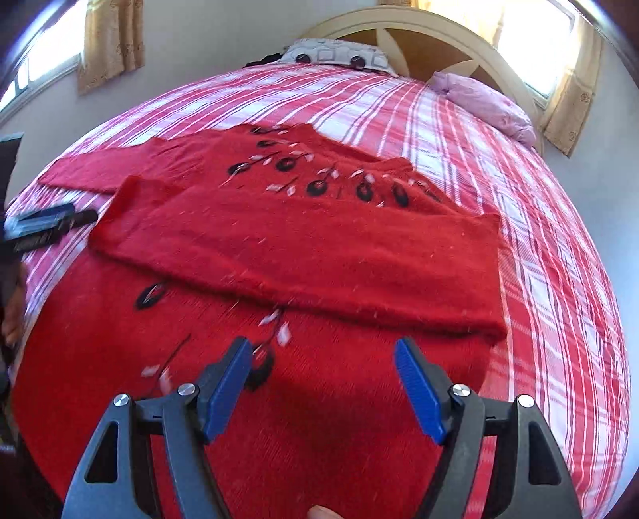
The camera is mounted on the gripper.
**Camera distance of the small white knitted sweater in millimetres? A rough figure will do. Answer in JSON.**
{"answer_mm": null}

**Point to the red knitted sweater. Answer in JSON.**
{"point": [319, 255]}

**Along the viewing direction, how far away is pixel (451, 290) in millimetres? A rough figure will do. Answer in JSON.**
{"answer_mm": 158}

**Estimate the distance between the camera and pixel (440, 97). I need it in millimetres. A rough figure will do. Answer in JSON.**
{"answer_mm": 794}

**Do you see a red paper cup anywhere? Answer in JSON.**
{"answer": false}

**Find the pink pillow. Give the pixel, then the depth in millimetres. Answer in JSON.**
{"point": [487, 104], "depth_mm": 725}

